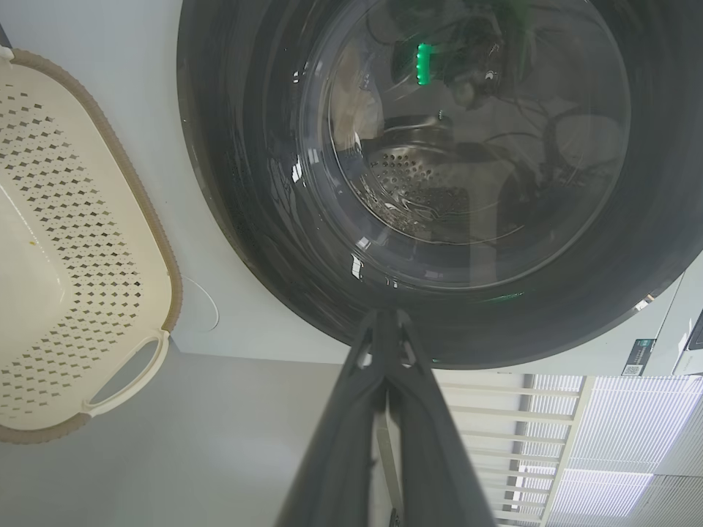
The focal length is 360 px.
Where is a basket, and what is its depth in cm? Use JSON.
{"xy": [56, 286], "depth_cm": 40.3}
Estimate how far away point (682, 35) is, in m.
0.23
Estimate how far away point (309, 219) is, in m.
0.36
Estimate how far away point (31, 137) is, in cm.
33.3
